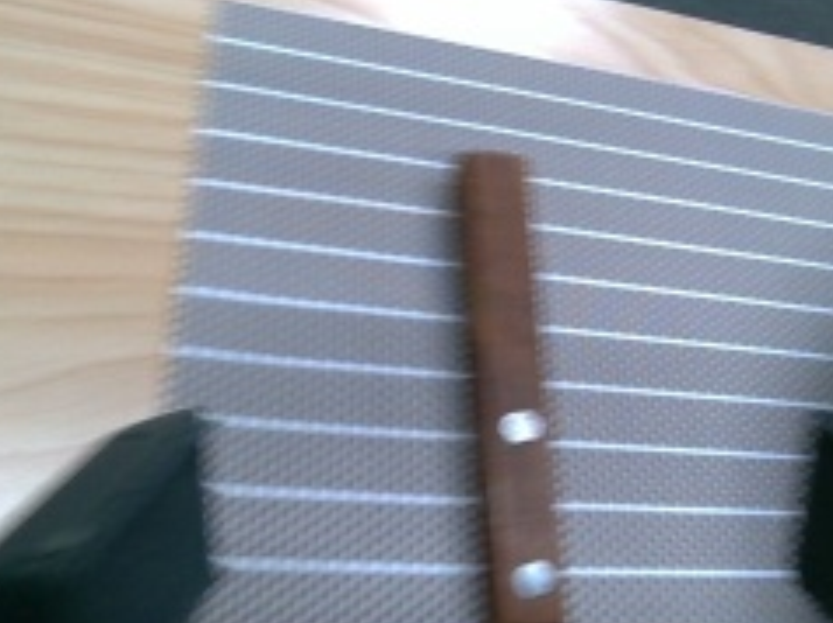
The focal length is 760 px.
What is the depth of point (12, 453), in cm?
12.8
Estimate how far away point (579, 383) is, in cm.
15.9
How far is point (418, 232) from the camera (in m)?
0.162
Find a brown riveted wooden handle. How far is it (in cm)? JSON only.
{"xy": [523, 540], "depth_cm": 13.4}
